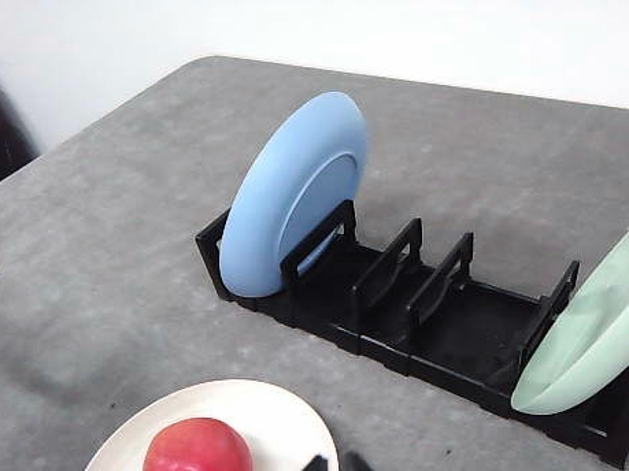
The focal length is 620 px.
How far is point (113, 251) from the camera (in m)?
0.72
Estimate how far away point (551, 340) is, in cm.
49.9
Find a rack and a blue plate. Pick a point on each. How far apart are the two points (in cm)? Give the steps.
Rack: at (448, 329), depth ≈ 54.4 cm
Blue plate: at (309, 170), depth ≈ 48.8 cm
Gap in the image plane ≈ 17.4 cm
Depth gap = 54.4 − 48.8 = 5.6 cm
Distance = √(gap in the image plane² + depth gap²) = √(17.4² + 5.6²) = 18.3 cm
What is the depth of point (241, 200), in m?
0.47
